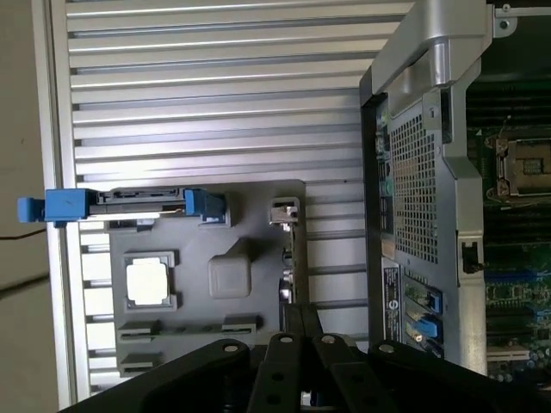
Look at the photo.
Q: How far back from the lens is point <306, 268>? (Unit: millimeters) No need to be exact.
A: 378 mm
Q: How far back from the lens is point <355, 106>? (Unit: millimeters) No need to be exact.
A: 377 mm
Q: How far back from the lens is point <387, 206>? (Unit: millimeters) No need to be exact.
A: 336 mm
